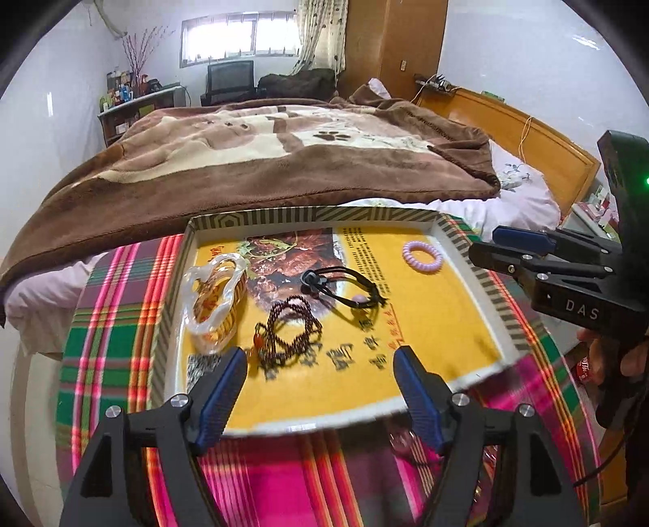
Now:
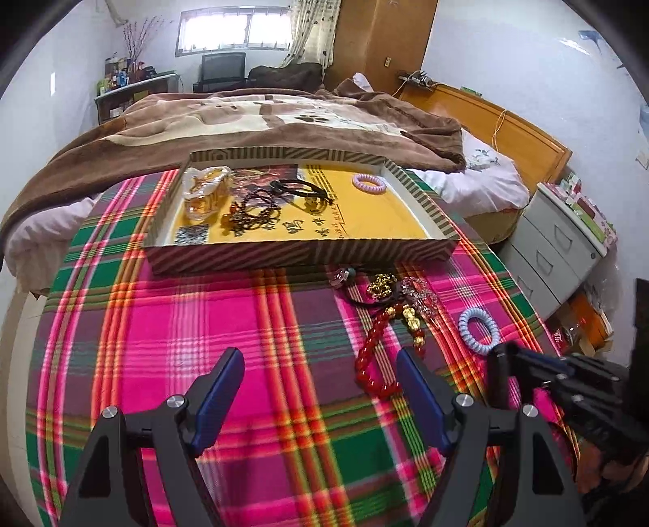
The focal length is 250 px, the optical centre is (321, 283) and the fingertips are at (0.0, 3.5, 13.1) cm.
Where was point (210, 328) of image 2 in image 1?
[258, 516]
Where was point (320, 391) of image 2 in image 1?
out of view
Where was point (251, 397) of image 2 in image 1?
out of view
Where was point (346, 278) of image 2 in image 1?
[411, 441]
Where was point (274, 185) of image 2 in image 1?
[309, 281]
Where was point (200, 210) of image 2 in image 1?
[214, 337]
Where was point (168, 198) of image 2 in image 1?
[167, 311]
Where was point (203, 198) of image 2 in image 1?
[215, 329]
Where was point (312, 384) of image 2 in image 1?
out of view
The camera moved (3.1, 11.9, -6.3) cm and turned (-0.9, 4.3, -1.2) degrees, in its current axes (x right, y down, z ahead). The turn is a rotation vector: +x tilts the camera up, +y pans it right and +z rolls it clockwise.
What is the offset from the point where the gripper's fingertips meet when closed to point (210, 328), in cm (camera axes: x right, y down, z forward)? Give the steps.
In image 1: (258, 516)
Lens distortion: too large to triangulate
Depth by eye ≈ 17.4 cm
Right of the camera ≈ -8.5 cm
Down from the camera ≈ 3.4 cm
From the fingertips = (right, down, depth) - fingertips = (-8.5, 3.4, 17.4) - (0.0, 3.5, 13.1) = (-8.5, -0.1, 4.3) cm
Between the fingers? no
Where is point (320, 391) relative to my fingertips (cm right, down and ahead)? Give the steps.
In image 1: out of view, so can't triangulate
Depth by eye ≈ 15.8 cm
Right of the camera ≈ -0.1 cm
Down from the camera ≈ 7.3 cm
From the fingertips = (right, down, depth) - fingertips = (-0.1, 7.3, 15.8) - (0.0, 3.5, 13.1) = (-0.1, 3.8, 2.7) cm
Between the fingers? no
